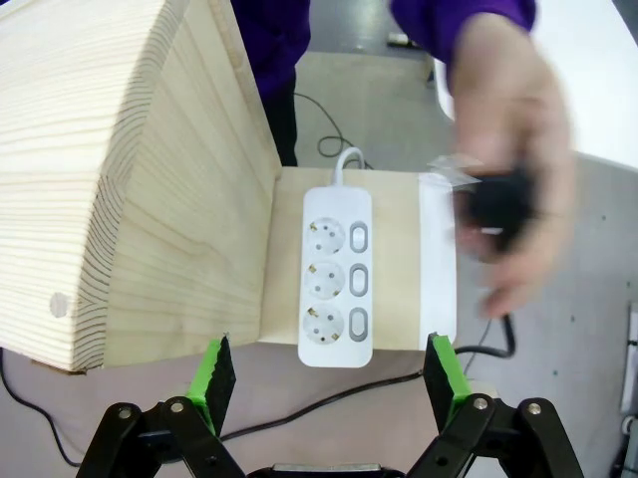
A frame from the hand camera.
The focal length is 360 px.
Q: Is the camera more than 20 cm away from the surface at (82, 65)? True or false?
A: false
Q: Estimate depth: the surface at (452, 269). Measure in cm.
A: 37.5 cm
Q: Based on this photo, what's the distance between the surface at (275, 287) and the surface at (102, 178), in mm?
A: 287 mm
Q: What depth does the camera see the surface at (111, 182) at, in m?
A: 0.106 m
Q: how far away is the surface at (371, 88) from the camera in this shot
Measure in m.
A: 1.491 m
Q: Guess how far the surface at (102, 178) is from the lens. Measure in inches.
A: 3.9 in
